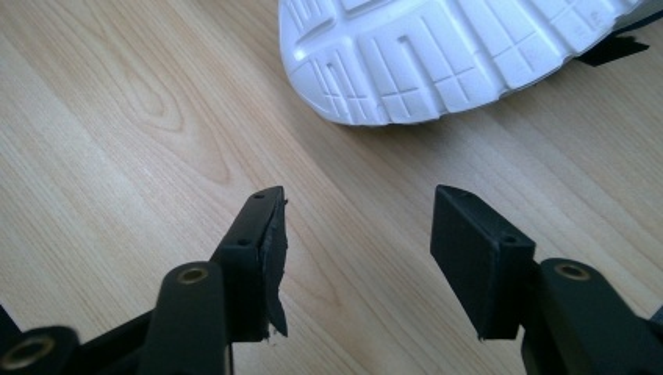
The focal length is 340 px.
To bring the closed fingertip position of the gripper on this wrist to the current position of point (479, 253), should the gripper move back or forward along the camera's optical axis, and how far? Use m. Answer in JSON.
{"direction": "back", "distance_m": 0.036}

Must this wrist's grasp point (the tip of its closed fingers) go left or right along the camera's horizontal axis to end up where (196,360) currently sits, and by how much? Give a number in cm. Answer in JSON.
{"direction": "left", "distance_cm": 2.8}

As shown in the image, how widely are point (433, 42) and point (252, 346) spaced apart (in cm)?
14.7

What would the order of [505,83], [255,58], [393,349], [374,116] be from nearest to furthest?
[505,83]
[374,116]
[393,349]
[255,58]

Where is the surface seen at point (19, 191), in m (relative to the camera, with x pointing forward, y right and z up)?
(0.170, -0.157, -0.002)

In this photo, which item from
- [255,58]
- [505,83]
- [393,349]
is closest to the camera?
[505,83]

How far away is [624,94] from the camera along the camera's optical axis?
6.75 inches

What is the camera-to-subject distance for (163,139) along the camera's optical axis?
17.2 cm

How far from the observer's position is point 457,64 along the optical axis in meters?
0.107

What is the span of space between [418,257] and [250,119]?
0.107 meters

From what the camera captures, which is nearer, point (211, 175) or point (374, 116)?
point (374, 116)

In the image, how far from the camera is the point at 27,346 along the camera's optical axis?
52 millimetres

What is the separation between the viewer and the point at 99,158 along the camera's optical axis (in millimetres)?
171

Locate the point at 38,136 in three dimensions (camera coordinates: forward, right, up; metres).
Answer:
(0.173, -0.151, 0.026)

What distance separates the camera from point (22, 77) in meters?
0.178

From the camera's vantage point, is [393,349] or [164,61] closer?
[393,349]

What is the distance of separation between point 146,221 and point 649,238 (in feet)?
0.798

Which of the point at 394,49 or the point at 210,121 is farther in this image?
the point at 210,121

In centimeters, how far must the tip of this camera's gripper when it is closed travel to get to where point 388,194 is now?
5.7

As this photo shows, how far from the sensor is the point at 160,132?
173mm

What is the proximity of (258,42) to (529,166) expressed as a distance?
0.498 ft

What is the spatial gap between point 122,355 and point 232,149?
0.121 metres

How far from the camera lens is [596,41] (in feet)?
0.301

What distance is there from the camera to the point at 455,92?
0.109 meters

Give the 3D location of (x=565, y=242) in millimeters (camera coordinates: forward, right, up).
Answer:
(162, 112, -27)

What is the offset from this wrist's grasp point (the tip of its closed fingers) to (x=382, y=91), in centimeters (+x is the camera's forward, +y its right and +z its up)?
(0.9, 1.0, 4.1)
